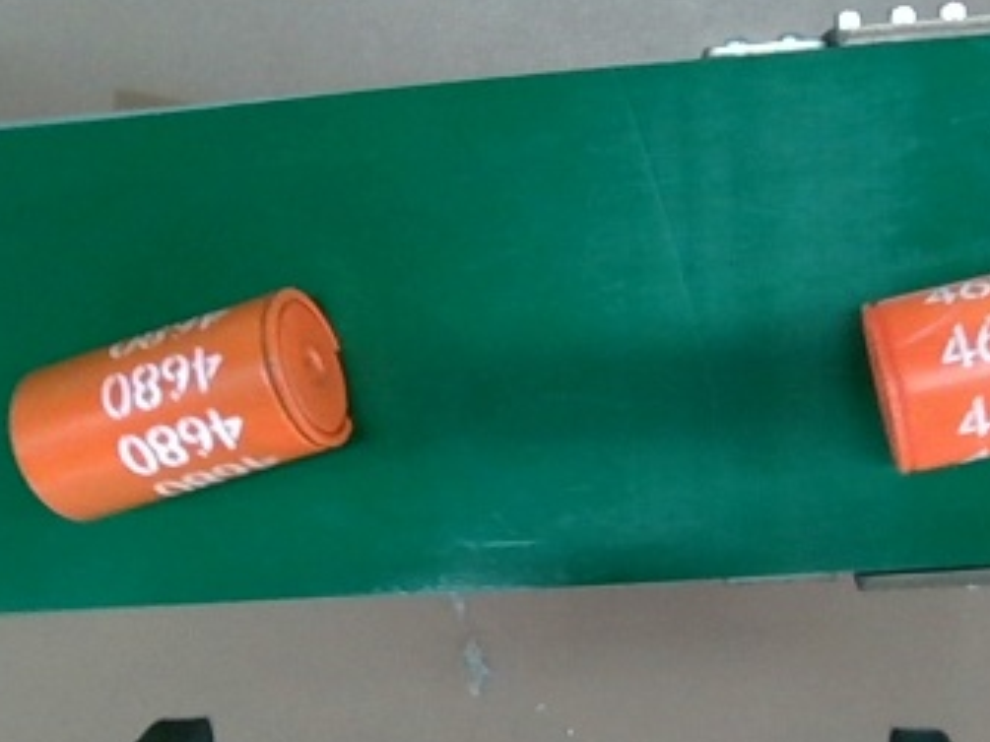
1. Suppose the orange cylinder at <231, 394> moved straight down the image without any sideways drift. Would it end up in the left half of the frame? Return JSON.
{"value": "yes"}
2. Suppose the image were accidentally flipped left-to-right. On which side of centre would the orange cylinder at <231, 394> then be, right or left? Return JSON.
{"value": "right"}
